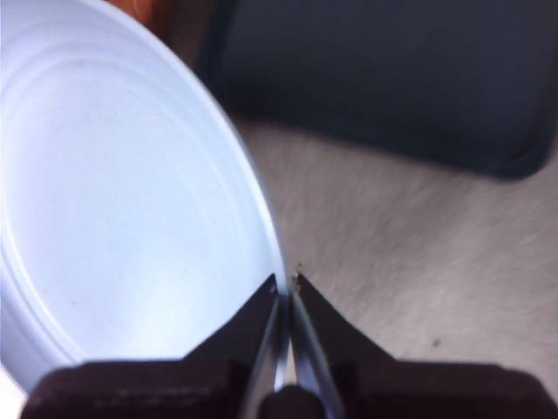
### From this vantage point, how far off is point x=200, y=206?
0.154 meters

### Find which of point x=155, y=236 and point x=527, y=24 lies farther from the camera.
point x=527, y=24

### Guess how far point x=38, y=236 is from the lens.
0.190 meters

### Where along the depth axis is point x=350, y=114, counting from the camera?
0.290 meters

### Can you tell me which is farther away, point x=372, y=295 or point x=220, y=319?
point x=372, y=295

